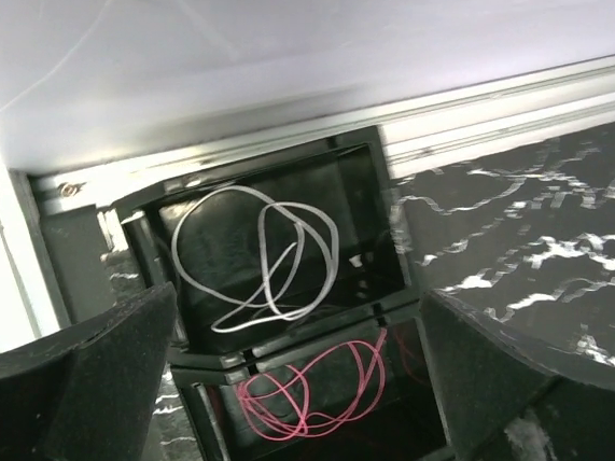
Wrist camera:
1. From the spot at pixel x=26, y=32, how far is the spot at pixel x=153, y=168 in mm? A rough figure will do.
236 millimetres
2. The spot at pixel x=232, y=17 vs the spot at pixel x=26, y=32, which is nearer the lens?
the spot at pixel x=26, y=32
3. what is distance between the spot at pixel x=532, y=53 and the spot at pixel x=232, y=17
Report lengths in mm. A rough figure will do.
282 millimetres
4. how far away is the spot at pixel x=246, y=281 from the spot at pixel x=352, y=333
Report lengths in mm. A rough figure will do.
100 millimetres
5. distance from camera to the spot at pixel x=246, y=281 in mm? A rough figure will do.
330 millimetres
